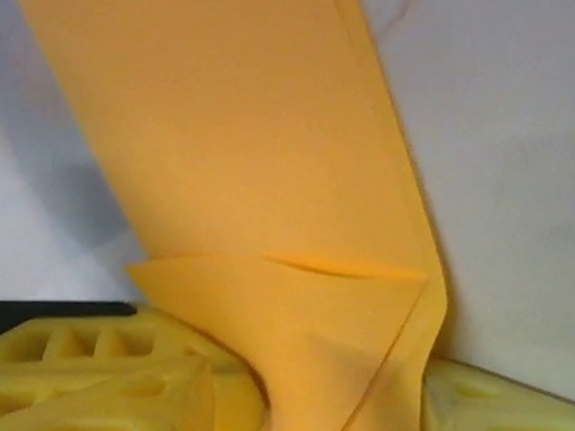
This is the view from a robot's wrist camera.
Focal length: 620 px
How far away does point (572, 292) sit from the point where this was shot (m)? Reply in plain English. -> Point (572, 292) lies at roughly 0.067 m from the camera.
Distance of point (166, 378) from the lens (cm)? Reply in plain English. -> From where the picture was taken, point (166, 378) is about 8.4 cm away.
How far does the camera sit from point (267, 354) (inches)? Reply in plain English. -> Point (267, 354) appears at a camera distance of 5.1 in.
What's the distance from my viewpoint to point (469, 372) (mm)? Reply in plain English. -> The camera is separated from point (469, 372) by 85 mm.
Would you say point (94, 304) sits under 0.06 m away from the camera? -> No.
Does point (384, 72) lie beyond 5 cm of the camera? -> Yes.
